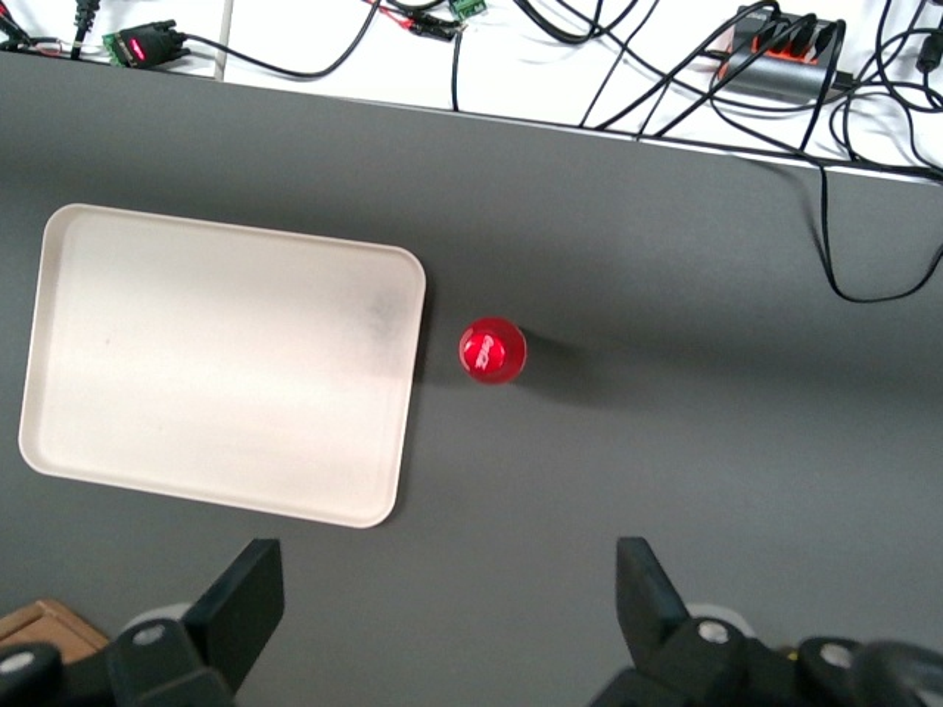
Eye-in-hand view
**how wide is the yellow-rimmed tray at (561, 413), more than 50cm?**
Not visible

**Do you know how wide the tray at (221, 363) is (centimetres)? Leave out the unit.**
26.9

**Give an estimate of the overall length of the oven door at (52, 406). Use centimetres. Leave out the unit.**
No oven door in this image

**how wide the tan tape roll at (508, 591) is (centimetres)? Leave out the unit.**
No tan tape roll in this image

